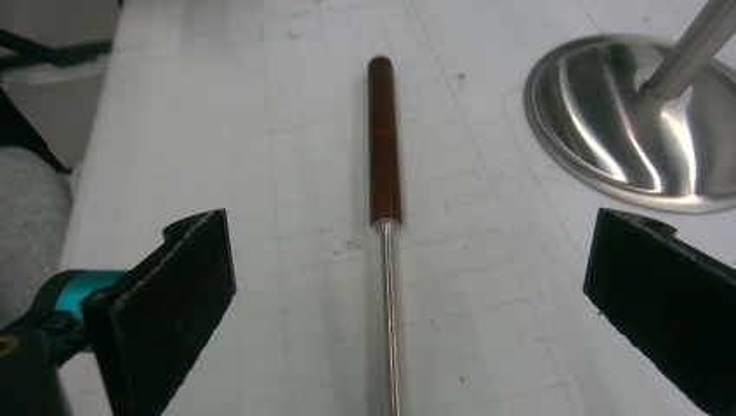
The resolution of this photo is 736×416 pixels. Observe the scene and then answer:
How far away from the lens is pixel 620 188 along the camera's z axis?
0.685 feet

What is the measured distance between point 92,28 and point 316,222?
164.6cm

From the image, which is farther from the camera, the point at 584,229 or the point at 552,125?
the point at 552,125

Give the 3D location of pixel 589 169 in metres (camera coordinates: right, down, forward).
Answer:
(0.127, -0.022, 0.216)

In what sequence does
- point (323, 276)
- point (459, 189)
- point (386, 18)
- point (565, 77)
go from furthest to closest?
point (386, 18) → point (565, 77) → point (459, 189) → point (323, 276)

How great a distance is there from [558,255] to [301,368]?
0.461 ft

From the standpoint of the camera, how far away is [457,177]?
0.731 feet

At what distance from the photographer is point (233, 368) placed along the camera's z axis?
177 mm

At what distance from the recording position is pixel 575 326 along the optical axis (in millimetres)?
177

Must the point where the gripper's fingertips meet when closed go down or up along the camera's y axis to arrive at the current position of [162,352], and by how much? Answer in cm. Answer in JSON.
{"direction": "down", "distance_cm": 1.9}

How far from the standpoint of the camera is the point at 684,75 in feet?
0.69

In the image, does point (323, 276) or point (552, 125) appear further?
point (552, 125)

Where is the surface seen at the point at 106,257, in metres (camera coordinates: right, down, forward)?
(-0.146, 0.028, 0.210)

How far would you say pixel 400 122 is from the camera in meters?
0.25

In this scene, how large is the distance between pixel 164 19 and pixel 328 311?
29.4cm

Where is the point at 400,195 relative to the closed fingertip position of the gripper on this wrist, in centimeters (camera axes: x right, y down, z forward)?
(0.9, -1.3, 9.3)

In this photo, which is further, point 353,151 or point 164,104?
point 164,104

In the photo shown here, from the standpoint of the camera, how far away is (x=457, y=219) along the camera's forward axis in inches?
8.22

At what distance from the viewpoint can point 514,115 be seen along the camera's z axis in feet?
0.80

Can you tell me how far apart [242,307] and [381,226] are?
0.08 meters

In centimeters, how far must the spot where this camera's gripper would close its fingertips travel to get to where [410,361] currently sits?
9.0

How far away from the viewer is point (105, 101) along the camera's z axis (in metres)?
0.27

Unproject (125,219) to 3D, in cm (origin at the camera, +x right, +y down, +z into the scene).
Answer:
(-14.3, 0.7, 22.1)

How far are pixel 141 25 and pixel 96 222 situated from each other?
193mm

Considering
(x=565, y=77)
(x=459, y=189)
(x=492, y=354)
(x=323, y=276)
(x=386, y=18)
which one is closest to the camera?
(x=492, y=354)

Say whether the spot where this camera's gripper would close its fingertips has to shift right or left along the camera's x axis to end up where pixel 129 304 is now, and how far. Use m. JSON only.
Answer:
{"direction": "left", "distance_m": 0.046}

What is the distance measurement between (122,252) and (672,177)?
0.31 m
